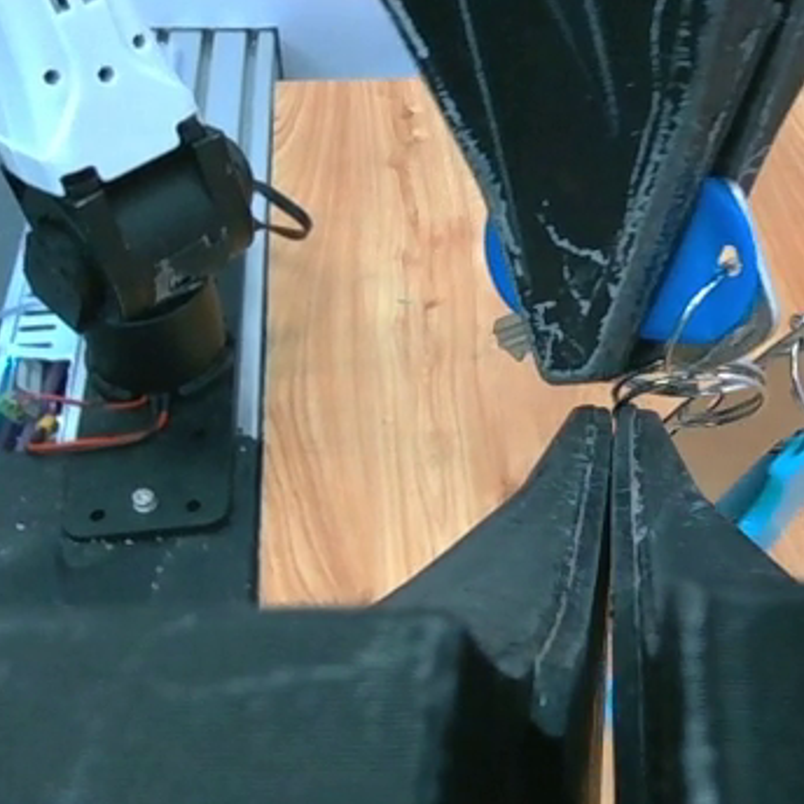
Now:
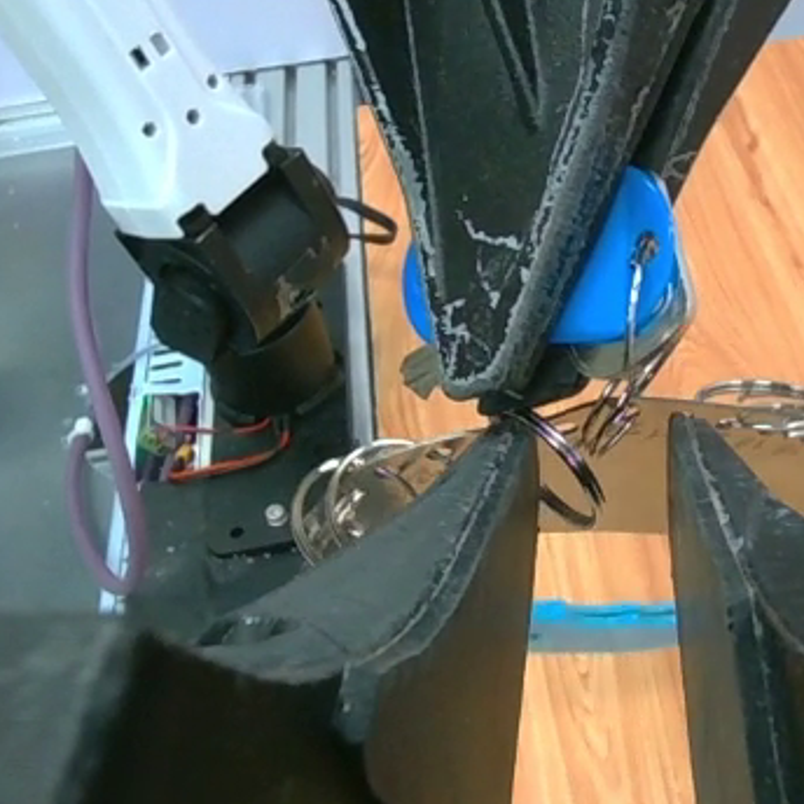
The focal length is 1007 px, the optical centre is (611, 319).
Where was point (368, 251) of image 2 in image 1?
[273, 243]
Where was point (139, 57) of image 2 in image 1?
out of view
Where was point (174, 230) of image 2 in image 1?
[56, 187]
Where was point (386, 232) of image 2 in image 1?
[299, 226]
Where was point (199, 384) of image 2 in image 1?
[72, 352]
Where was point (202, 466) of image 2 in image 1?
[65, 440]
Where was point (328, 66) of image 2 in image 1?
[249, 35]
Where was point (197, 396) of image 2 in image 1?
[68, 364]
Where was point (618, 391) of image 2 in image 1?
moved
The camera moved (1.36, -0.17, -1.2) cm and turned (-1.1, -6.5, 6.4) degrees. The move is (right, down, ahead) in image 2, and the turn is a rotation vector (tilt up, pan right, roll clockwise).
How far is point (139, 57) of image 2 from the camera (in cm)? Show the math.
Match in image 1: out of view, so can't triangulate
Depth ≈ 37.8 cm
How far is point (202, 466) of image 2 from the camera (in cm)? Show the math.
Match in image 1: (65, 440)
Lens distortion: small
Corrected for the turn = (65, 440) rotated by (1.1, 6.5, -6.4) degrees = (220, 465)
Parallax in x = 220 − 202 = 18 px
Pixels from centre = 220 − 611 = -391 px
Depth = (focal length × move right − pixels from centre × move ahead) / parallax = (1007 × 1.36 − (-391) × (-1.2)) / 18 = (1369.52 − 469.2) / 18 = 900.32 / 18 = 50.0 cm
